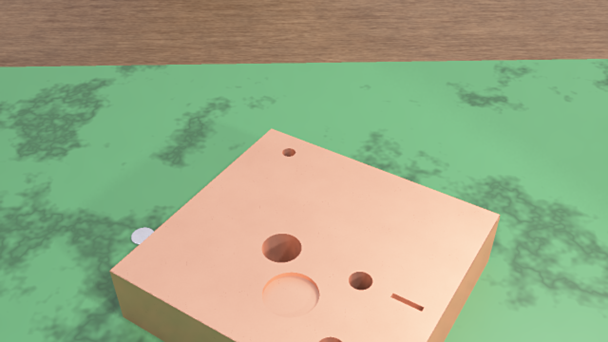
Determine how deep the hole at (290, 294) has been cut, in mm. 3
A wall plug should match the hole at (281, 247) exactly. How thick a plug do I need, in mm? 28
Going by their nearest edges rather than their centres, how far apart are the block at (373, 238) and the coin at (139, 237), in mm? 35
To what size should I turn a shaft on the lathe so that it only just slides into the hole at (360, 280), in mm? 16
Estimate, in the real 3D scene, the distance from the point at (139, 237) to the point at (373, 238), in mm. 200
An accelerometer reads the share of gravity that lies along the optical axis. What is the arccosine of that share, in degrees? 50
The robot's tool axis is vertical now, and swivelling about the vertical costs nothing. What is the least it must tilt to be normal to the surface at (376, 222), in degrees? 0
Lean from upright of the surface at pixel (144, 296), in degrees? 1
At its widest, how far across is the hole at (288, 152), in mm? 11
